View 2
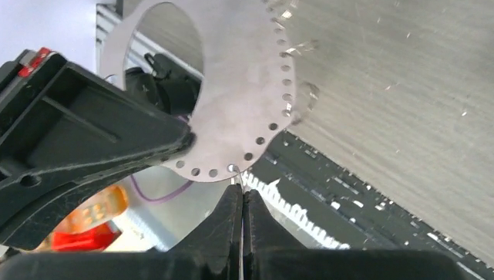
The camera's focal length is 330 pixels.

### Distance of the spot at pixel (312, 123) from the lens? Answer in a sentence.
The camera sees the spot at pixel (312, 123) at a depth of 43.9 centimetres.

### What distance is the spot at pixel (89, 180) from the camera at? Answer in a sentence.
From where the picture was taken, the spot at pixel (89, 180) is about 17.5 centimetres away.

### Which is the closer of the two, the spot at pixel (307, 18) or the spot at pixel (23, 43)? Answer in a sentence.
The nearer to the camera, of the spot at pixel (307, 18) and the spot at pixel (23, 43), is the spot at pixel (307, 18).

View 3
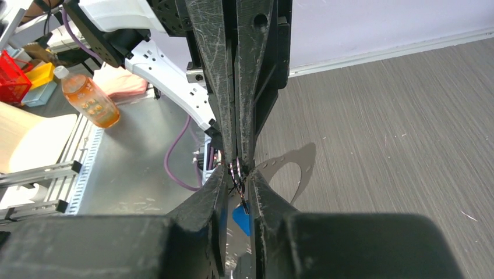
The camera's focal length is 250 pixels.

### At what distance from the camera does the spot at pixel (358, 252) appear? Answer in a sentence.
Looking through the camera, the spot at pixel (358, 252) is about 3.2 centimetres away.

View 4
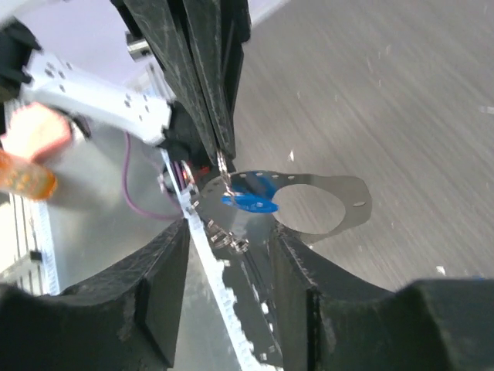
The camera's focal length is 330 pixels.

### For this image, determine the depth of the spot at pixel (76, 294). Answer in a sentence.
From the viewpoint of this photo, the spot at pixel (76, 294) is 7.0 centimetres away.

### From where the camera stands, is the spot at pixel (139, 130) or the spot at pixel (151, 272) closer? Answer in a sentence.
Between the spot at pixel (151, 272) and the spot at pixel (139, 130), the nearer to the camera turns out to be the spot at pixel (151, 272).

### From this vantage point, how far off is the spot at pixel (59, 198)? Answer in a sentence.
The camera sees the spot at pixel (59, 198) at a depth of 78.9 centimetres.

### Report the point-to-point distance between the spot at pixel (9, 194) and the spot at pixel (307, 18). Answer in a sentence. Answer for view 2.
Taking depth into account, the spot at pixel (9, 194) and the spot at pixel (307, 18) are 35.1 centimetres apart.

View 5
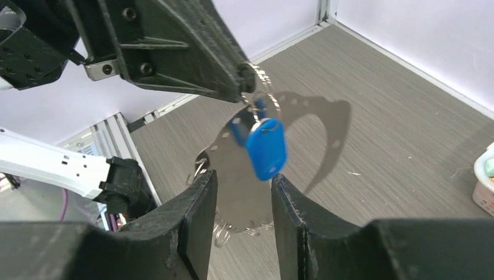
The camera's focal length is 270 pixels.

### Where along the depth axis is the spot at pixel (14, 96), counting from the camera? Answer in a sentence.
From where the picture was taken, the spot at pixel (14, 96) is about 60.0 centimetres away.

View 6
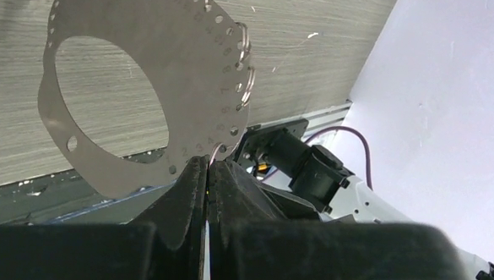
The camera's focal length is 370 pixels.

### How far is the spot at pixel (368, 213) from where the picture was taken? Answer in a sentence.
The z-distance from the camera to the spot at pixel (368, 213) is 53.6 centimetres.

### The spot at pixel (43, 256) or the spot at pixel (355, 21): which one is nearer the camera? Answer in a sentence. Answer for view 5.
When the spot at pixel (43, 256) and the spot at pixel (355, 21) are compared by distance to the camera, the closer is the spot at pixel (43, 256).

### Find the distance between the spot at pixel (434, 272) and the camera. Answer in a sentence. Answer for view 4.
The range from the camera to the spot at pixel (434, 272) is 45.2 centimetres.

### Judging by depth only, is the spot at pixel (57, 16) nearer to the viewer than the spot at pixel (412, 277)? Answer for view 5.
no

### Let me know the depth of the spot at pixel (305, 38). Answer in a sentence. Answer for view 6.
In camera coordinates, the spot at pixel (305, 38) has a depth of 54.5 centimetres.

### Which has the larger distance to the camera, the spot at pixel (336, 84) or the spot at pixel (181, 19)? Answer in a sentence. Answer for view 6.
Of the spot at pixel (336, 84) and the spot at pixel (181, 19), the one farther from the camera is the spot at pixel (336, 84).

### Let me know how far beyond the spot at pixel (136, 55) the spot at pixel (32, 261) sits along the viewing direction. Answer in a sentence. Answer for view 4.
The additional distance from the camera to the spot at pixel (32, 261), beyond the spot at pixel (136, 55), is 52.0 centimetres.

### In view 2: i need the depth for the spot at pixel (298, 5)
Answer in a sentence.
The camera depth at the spot at pixel (298, 5) is 40.5 centimetres.

